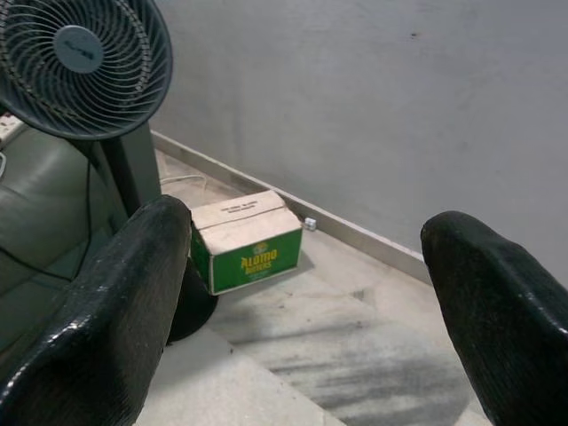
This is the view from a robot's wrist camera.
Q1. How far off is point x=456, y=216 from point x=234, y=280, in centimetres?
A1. Best guess: 96.6 centimetres.

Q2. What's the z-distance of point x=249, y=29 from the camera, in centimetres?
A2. Roughly 100.7 centimetres from the viewpoint.

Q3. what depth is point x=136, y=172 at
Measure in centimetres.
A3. Somewhere near 94.6 centimetres.

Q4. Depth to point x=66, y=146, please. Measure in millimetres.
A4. Looks like 807 millimetres.

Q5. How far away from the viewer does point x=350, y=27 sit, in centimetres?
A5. About 85.6 centimetres from the camera.

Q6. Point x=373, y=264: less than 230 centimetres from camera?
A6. yes

